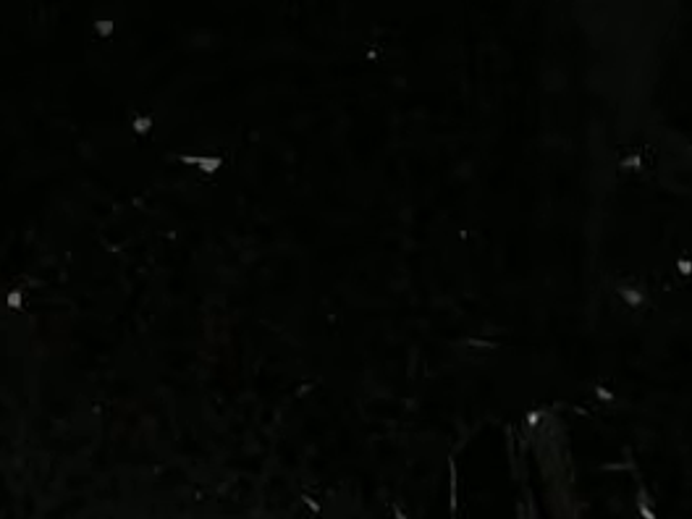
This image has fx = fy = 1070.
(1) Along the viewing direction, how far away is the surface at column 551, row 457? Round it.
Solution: 0.10 m.
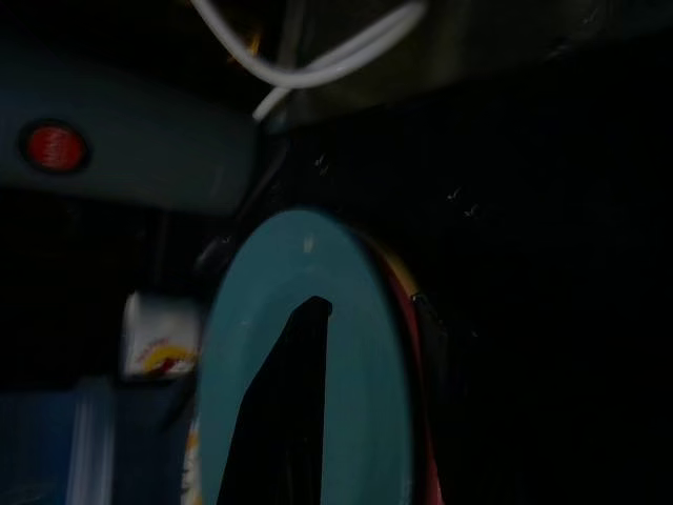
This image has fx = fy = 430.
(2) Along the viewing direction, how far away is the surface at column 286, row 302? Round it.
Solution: 0.23 m.
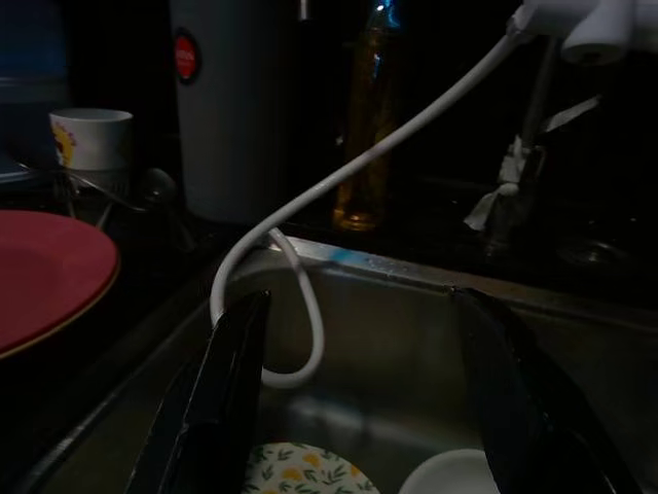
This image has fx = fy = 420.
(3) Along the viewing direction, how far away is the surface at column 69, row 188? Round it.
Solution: 0.46 m.
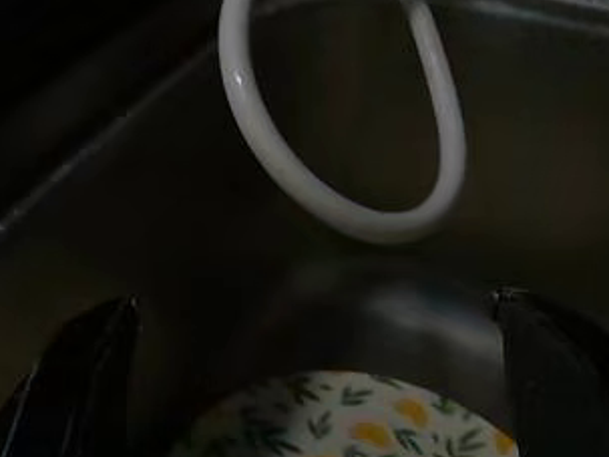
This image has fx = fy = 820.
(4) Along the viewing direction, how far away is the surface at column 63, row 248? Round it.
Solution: 0.24 m.
